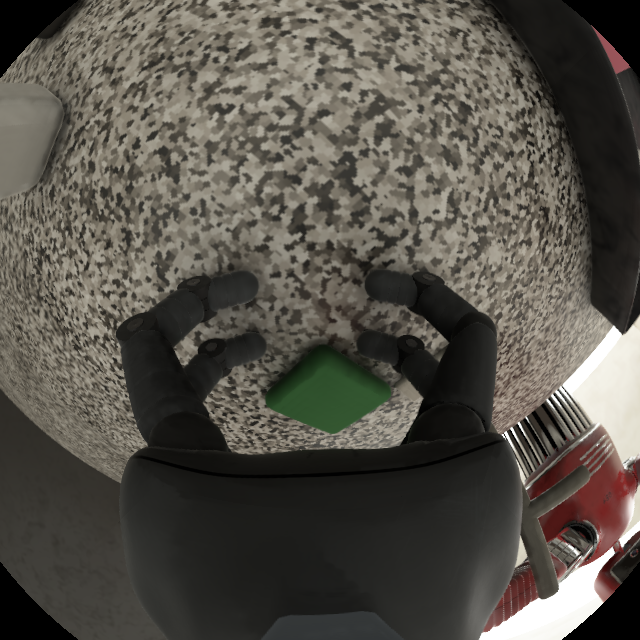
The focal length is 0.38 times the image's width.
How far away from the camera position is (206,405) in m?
0.19

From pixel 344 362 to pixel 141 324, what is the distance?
11.6cm

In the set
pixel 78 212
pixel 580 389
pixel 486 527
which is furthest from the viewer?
pixel 580 389

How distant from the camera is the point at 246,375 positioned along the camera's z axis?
0.17 metres

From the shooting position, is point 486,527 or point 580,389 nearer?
point 486,527

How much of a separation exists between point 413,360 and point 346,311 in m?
0.05

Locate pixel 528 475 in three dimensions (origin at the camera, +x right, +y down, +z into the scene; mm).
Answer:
(585, 436, 393)

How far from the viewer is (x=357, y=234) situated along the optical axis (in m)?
0.12

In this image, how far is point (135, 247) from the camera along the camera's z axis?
0.363ft

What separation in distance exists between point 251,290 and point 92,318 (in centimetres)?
15.5

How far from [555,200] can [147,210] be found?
27.4 cm

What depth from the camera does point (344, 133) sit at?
0.297 ft

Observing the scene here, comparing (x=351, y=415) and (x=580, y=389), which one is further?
(x=580, y=389)

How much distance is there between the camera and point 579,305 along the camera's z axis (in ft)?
0.52

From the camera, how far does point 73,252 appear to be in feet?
0.34

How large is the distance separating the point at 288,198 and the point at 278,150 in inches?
0.99

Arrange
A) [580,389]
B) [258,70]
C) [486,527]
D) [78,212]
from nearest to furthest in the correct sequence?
[486,527], [258,70], [78,212], [580,389]

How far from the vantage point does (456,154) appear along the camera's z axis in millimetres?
95

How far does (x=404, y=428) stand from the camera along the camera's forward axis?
0.748 ft

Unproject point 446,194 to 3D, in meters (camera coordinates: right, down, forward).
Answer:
(0.069, -0.069, 0.108)

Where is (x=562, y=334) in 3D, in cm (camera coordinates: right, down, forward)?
(28.2, 1.7, 17.9)

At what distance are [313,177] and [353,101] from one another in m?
0.05
